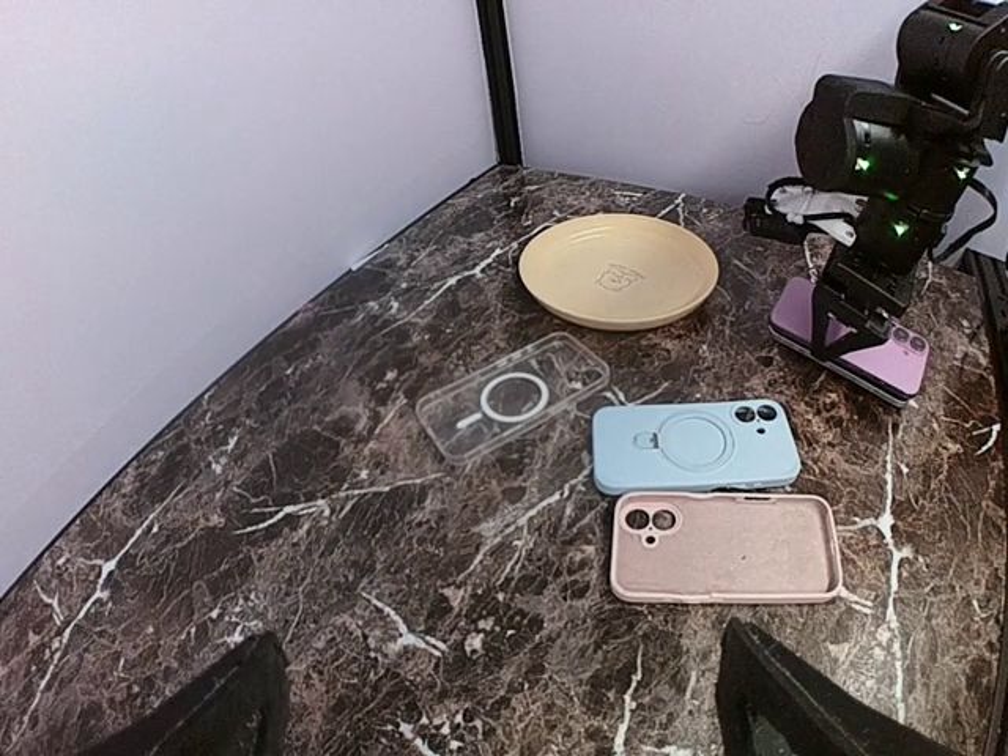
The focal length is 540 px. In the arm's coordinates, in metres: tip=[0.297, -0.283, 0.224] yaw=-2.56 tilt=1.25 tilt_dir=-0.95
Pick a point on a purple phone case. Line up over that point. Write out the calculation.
Purple phone case: at (890, 363)
Going straight down, the gripper lands: below the image
Offset right in the image ≈ 0.308 m
Offset up in the image ≈ 0.249 m
Image right, in the arm's axes = (cos(yaw), sin(yaw)) = (cos(-2.56), sin(-2.56)) = (-0.836, -0.549)
Image up, in the arm's axes = (-sin(yaw), cos(yaw)) = (0.549, -0.836)
Move = offset right × image right + offset up × image up = 0.308 × (-0.836, -0.549) + 0.249 × (0.549, -0.836) = (-0.121, -0.377) m
New position = tip + move = (0.297, -0.283) + (-0.121, -0.377) = (0.176, -0.660) m
Length of the move = √((-0.121)² + (-0.377)²) = 0.396 m
Already lined up (within 0.02 m)? 0.396 ≥ 0.02, so no
